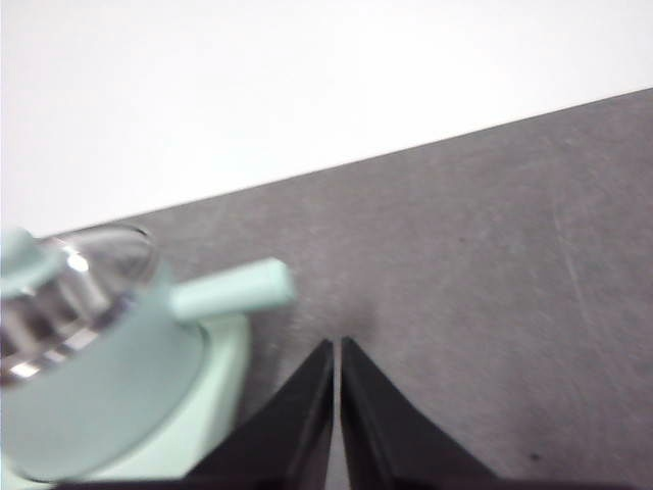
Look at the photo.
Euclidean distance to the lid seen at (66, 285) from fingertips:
26.1 cm
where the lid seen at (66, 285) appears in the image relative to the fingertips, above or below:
above
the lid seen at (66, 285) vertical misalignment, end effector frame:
6.7 cm down
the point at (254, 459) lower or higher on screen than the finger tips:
lower
